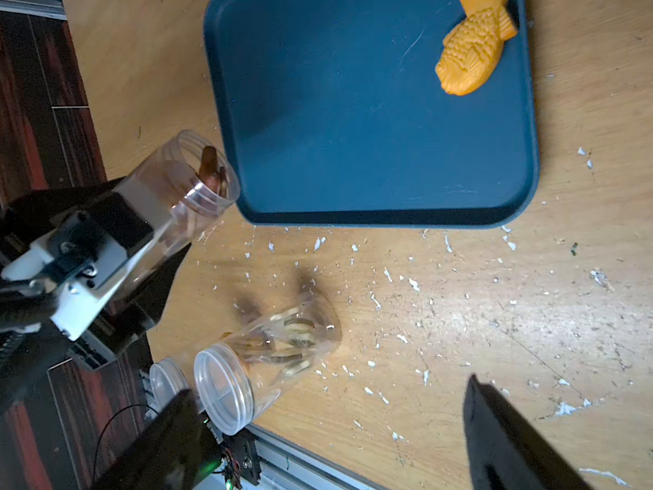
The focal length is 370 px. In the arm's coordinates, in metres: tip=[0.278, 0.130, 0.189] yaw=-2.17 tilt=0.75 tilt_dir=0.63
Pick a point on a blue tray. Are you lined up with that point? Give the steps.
Blue tray: at (351, 146)
Where the gripper would land, going straight down: (524, 230)
Offset right in the image ≈ -0.132 m
Offset up in the image ≈ 0.039 m
Image right, in the arm's axes = (cos(yaw), sin(yaw)) = (cos(-2.17), sin(-2.17)) = (-0.564, -0.826)
Image up, in the arm's axes = (-sin(yaw), cos(yaw)) = (0.826, -0.564)
Move = offset right * image right + offset up * image up = -0.132 * (-0.564, -0.826) + 0.039 * (0.826, -0.564) = (0.107, 0.087) m
Goal = tip + move = (0.278, 0.130) + (0.107, 0.087) = (0.385, 0.217) m
Length of the move = sqrt(0.107^2 + 0.087^2) = 0.138 m
Lined up (within 0.02 m)? 0.138 >= 0.02, so no
